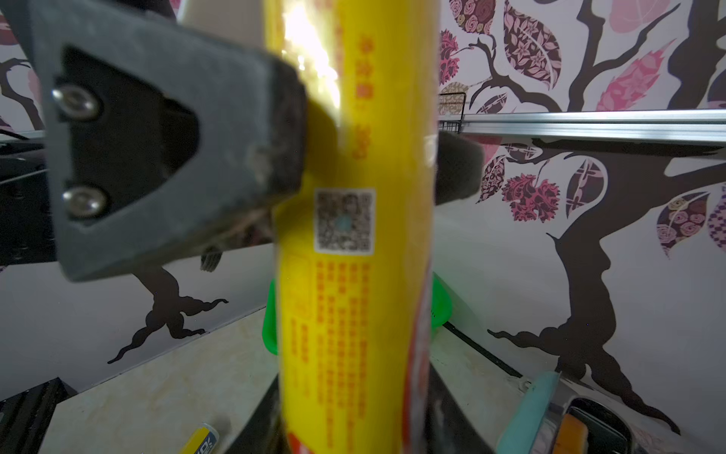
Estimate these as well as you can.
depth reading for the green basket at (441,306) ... 51 cm
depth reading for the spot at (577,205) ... 37 cm
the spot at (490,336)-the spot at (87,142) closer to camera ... The spot at (87,142)
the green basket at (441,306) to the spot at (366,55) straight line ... 53 cm
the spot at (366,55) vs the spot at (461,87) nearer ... The spot at (366,55)
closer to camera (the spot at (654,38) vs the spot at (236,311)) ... The spot at (654,38)
